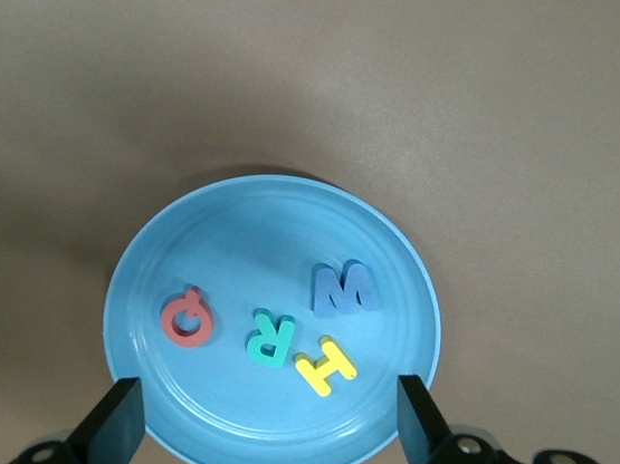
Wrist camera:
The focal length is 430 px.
quick check: the blue plate seen at <153, 400> left or right of the tool tip
Options: right | left
left
Depth of the blue plate seen at <153, 400> from the viewer?
Options: 45 cm | 27 cm
27 cm
Where is the blue plate seen at <153, 400> vertically relative to where my hand is pointing, in the wrist camera image?
Options: 6 cm up | 6 cm down
6 cm down
